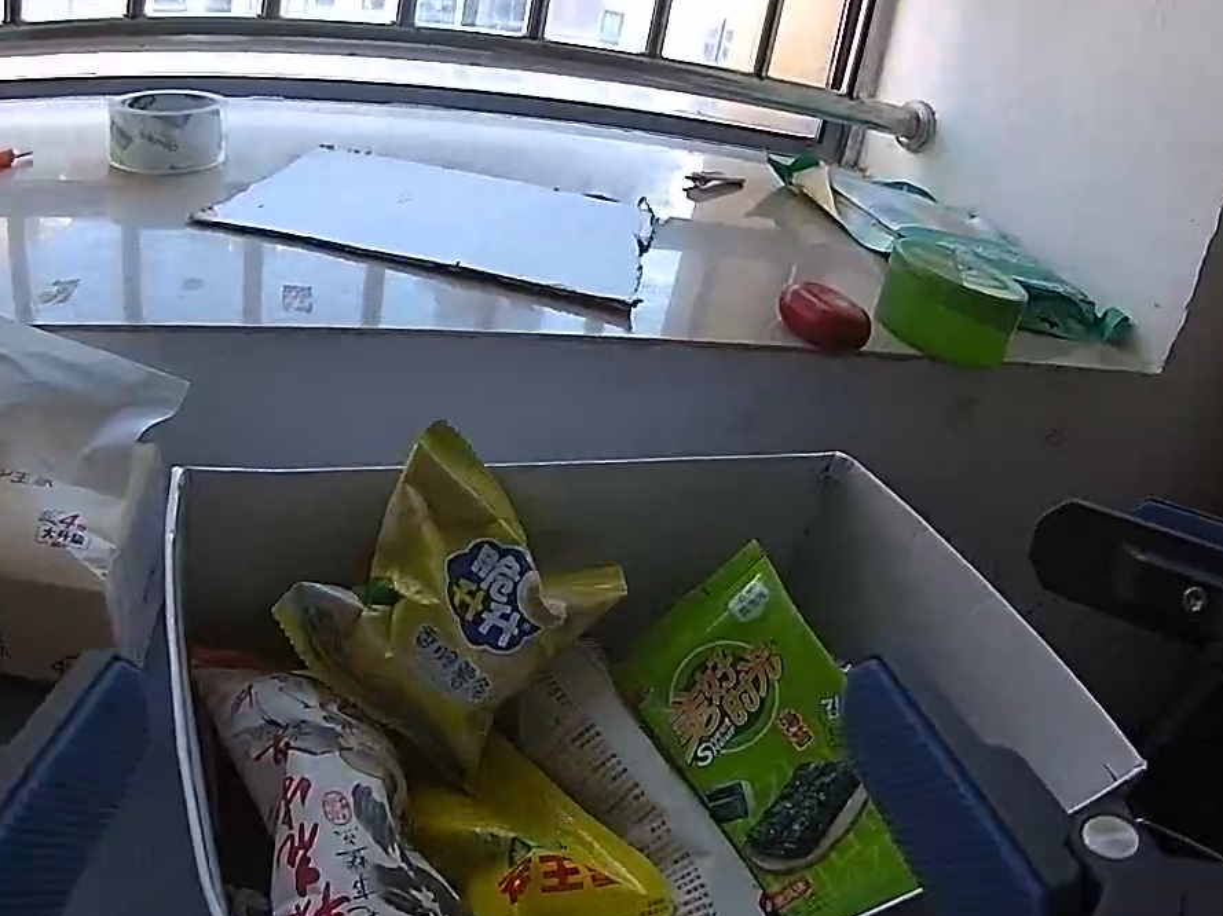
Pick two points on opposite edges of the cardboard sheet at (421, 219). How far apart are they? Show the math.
Actual span ≈ 27.0 cm
Opposite edges: (248, 188), (641, 260)
Span in pixels = √((641 − 248)² + (260 − 188)²) = 400 px
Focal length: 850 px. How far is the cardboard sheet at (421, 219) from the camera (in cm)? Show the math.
Depth = focal length × actual span / span in pixels = 850 × 27.0 / 400 = 57.4 cm
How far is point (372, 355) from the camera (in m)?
0.409
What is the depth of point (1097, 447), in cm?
60.2
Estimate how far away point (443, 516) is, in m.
0.296
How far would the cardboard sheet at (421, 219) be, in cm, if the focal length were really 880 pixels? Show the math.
Depth = focal length × actual span / span in pixels = 880 × 27.0 / 400 = 59.4 cm
